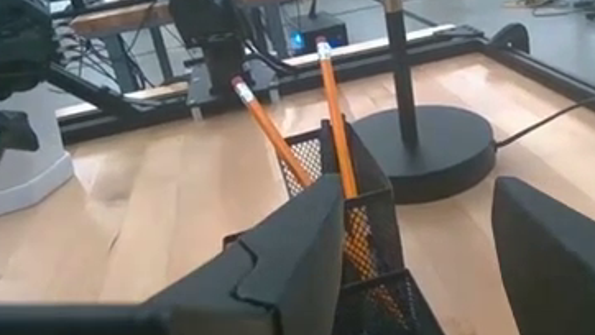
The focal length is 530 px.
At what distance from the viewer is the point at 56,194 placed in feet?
1.989

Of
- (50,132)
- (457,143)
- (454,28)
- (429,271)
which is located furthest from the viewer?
(454,28)

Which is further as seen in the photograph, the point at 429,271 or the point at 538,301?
the point at 429,271

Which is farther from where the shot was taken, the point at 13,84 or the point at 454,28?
the point at 454,28

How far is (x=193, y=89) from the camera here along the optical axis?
767 millimetres

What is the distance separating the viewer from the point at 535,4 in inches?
154.75

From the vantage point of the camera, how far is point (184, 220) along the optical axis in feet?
1.641

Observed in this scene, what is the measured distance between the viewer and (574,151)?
0.449m

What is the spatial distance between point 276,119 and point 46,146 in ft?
0.844

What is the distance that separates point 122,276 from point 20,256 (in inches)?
4.77

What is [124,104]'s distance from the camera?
75.7cm

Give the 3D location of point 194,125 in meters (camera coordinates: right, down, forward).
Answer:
(-0.131, -0.056, 0.719)

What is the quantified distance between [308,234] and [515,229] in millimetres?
37

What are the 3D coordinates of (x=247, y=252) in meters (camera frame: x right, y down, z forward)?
(-0.006, 0.011, 0.075)

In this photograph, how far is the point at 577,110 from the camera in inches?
20.38

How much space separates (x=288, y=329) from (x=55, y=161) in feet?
2.031

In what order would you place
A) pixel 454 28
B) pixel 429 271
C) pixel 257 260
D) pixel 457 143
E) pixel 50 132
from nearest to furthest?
pixel 257 260 < pixel 429 271 < pixel 457 143 < pixel 50 132 < pixel 454 28

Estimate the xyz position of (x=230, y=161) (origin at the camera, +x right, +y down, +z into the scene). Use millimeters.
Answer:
(-70, -7, 594)

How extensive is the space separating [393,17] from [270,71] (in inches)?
14.05

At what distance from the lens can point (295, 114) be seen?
2.272 ft

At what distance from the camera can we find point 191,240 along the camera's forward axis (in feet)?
1.527

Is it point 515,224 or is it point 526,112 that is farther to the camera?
point 526,112

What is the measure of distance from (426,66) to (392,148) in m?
0.319
